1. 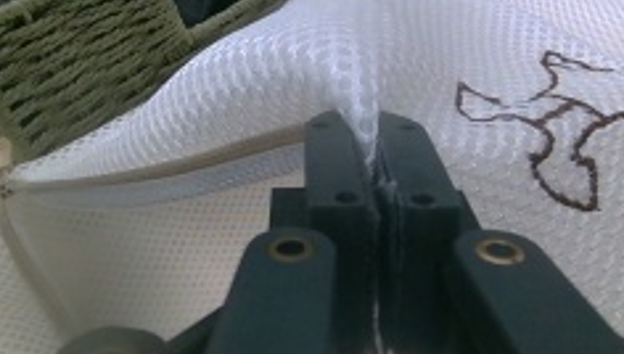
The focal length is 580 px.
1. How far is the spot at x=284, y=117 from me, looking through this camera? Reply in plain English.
136 mm or so.
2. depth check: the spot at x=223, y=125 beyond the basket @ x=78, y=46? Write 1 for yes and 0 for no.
0
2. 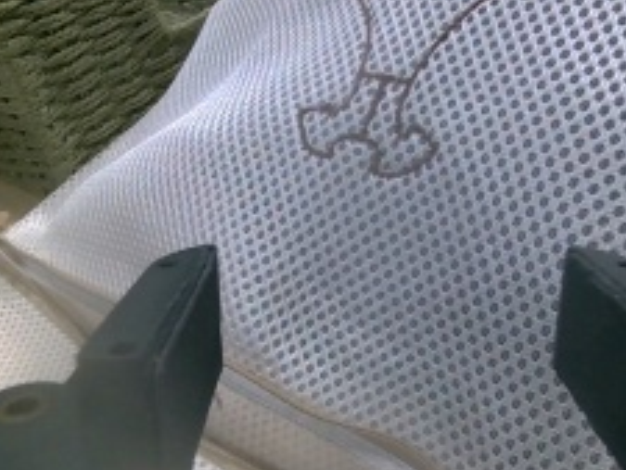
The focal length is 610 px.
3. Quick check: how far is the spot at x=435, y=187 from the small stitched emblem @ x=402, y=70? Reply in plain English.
The distance is about 39 mm.
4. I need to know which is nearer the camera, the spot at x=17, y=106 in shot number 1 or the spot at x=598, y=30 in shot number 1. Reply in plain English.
The spot at x=17, y=106 in shot number 1 sits closer.
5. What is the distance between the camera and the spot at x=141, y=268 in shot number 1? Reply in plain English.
About 156 mm.
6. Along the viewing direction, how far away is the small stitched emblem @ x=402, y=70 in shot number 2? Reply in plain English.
Close to 184 mm.
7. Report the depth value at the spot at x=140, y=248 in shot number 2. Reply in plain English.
225 mm or so.
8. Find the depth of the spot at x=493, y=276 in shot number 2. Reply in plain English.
Somewhere near 159 mm.
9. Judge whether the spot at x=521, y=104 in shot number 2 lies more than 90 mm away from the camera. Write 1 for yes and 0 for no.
1
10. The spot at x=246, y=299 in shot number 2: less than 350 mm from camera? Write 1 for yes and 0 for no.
1
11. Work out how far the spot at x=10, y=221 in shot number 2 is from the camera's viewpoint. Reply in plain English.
That's 348 mm.
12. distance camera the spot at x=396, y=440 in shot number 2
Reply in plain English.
The depth is 163 mm.
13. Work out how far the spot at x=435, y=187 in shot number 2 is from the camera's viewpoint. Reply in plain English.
Around 171 mm.
